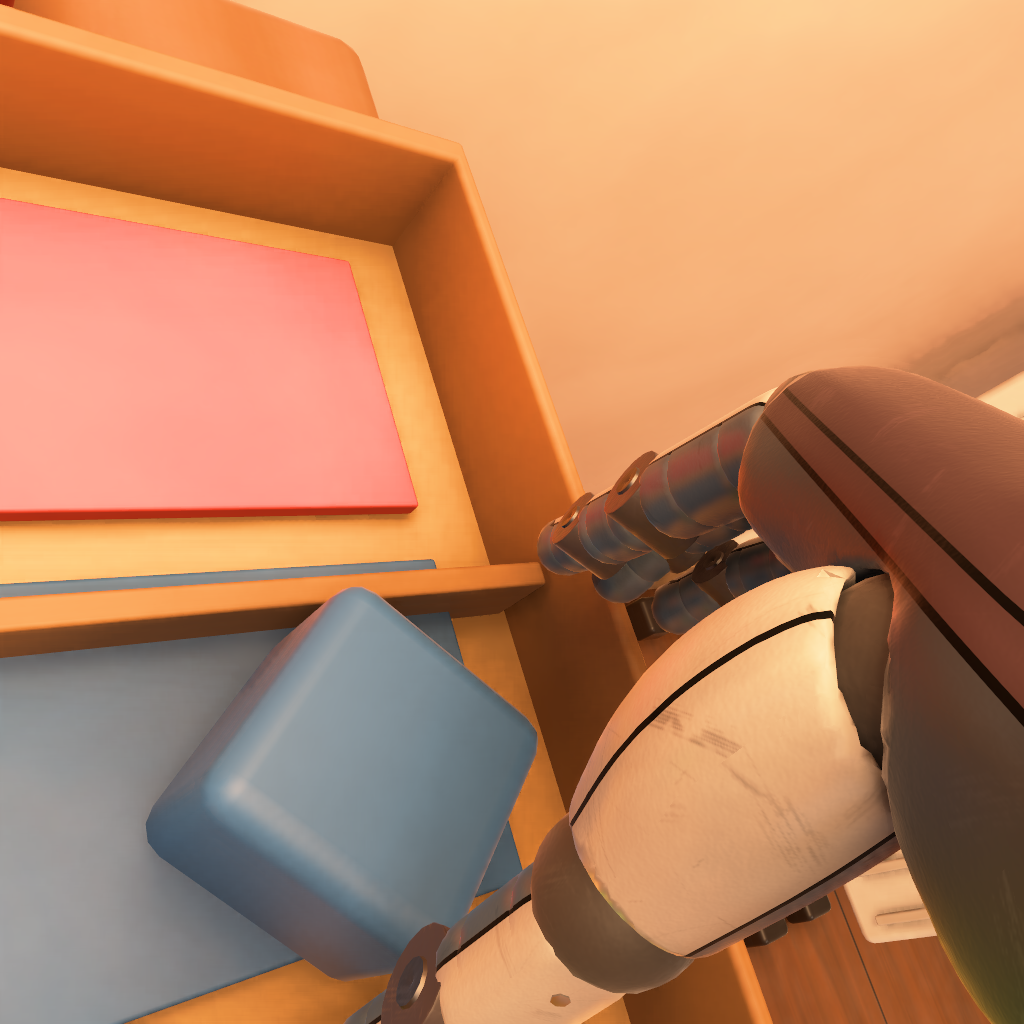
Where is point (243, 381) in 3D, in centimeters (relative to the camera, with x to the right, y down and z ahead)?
(-6.3, -3.0, 21.2)

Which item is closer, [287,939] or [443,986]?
[443,986]

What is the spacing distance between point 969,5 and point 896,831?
0.641 meters

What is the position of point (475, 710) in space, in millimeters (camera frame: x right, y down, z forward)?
(-7, 36, 166)

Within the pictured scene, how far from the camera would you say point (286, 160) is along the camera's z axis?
230 mm

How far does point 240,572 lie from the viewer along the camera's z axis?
0.189m

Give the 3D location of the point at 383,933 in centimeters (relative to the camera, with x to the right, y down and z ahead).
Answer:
(-2.0, 6.6, 14.2)

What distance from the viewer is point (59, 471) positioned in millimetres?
177

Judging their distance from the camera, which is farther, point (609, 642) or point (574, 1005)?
point (609, 642)

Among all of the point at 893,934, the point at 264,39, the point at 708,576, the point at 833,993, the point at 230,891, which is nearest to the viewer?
the point at 230,891

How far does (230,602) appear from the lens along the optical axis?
17.0 cm

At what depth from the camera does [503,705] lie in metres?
0.171

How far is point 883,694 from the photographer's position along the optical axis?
70 millimetres

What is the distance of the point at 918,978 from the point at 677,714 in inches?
65.73

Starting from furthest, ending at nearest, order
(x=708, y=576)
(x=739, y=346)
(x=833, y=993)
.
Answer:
1. (x=833, y=993)
2. (x=739, y=346)
3. (x=708, y=576)

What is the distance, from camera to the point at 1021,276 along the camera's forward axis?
3.121ft

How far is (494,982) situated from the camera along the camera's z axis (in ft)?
0.314

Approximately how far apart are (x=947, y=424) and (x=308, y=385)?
166 millimetres

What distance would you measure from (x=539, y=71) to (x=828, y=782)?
1.659ft

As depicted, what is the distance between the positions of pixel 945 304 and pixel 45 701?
999 mm

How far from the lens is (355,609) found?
6.37 inches

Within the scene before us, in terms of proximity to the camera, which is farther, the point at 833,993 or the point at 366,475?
the point at 833,993

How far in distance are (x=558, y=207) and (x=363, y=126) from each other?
16.09 inches
